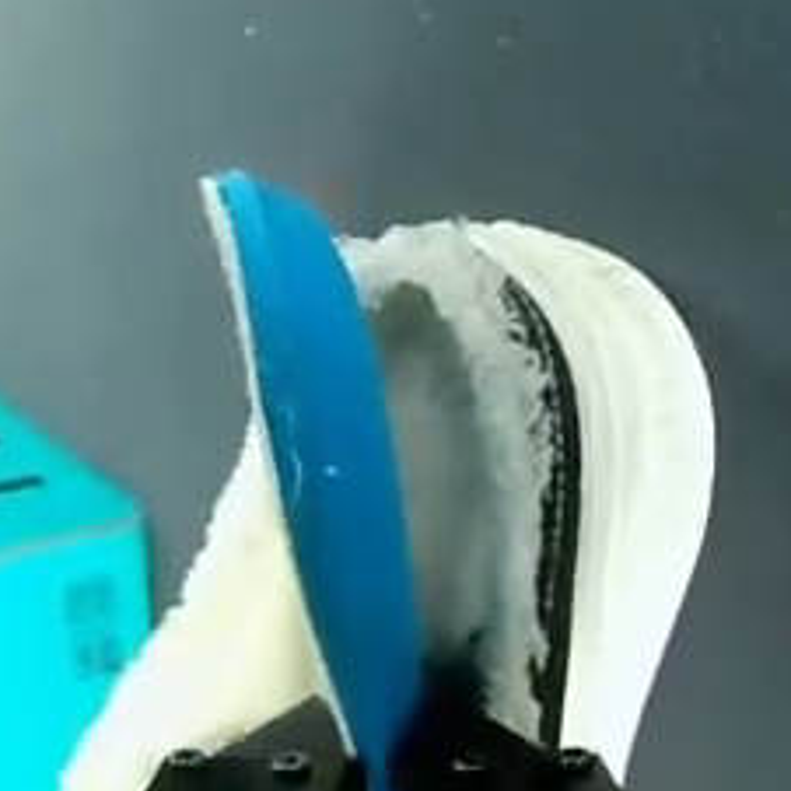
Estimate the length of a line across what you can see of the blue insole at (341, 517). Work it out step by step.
Physical size: about 1.7 cm
Endpoints: (288, 530), (404, 502)
Apparent size = sqrt((404 - 288)^2 + (530 - 502)^2) = 119 px
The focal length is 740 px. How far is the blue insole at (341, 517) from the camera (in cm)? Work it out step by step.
Distance from the camera = focal length * physical size / apparent size = 740 * 1.7 / 119 = 10.6 cm
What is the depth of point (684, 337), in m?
0.131
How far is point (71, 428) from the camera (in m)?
0.345
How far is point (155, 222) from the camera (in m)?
0.263
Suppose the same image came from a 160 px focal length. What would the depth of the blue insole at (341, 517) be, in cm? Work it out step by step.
Distance from the camera = focal length * physical size / apparent size = 160 * 1.7 / 119 = 2.3 cm
